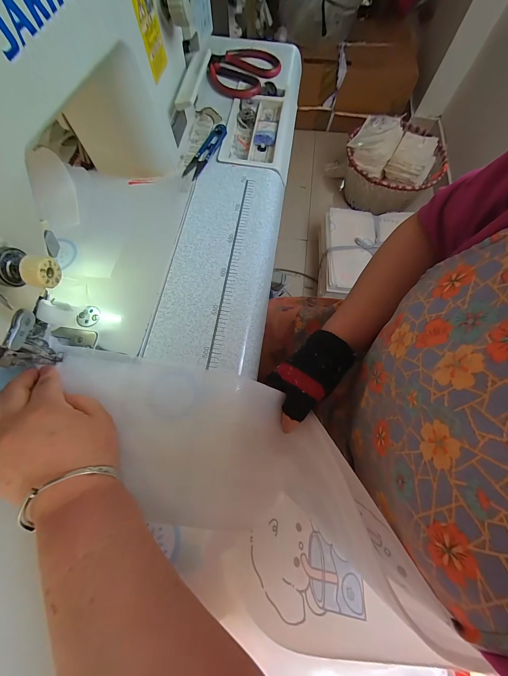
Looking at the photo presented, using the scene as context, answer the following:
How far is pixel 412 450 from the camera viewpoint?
0.616ft

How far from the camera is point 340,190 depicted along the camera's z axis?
1.411 metres

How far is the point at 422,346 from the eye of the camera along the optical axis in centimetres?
20.1

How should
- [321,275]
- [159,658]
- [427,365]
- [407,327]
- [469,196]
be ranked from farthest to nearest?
[321,275] > [469,196] > [407,327] > [427,365] > [159,658]

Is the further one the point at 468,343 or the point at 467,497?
the point at 468,343

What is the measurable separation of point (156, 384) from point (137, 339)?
55mm

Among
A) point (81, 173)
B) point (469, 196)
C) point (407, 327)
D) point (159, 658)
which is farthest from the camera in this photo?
point (81, 173)

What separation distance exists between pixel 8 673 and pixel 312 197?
1.618m

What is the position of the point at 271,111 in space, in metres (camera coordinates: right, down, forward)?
(0.029, -0.370, 0.428)

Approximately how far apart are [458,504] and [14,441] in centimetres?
29.5

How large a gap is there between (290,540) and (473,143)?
73.96 inches

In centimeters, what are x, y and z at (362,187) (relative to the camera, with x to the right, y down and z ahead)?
(47.5, -66.1, 114.6)

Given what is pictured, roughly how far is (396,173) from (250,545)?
1403mm

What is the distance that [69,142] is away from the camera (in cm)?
38.1

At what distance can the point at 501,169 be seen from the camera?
23.5 centimetres

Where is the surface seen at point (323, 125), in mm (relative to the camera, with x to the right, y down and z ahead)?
(400, -1215, 1496)

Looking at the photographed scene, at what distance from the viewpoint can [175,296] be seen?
0.301m

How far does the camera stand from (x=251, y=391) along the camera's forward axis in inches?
10.89

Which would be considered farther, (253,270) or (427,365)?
(253,270)

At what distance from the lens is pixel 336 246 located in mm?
1025

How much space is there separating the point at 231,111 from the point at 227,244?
264 millimetres

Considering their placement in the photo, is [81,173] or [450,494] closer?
[450,494]

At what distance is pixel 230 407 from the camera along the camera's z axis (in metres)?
0.265
